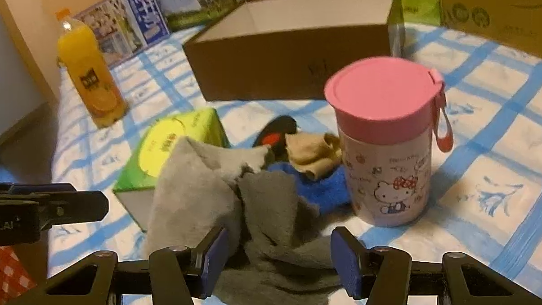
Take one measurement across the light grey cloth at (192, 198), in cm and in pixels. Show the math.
Actual size ≈ 8.0 cm
Endpoints: (155, 191), (241, 208)
Apparent size = √((241 - 155)² + (208 - 191)²) = 88 px
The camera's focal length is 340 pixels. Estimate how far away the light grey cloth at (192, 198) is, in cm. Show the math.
Depth = focal length × actual size / apparent size = 340 × 8.0 / 88 = 30.9 cm
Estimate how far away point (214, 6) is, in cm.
99.7
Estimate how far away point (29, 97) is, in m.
2.346
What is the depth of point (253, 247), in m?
0.299
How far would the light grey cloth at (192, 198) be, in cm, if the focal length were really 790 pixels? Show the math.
Depth = focal length × actual size / apparent size = 790 × 8.0 / 88 = 71.8 cm
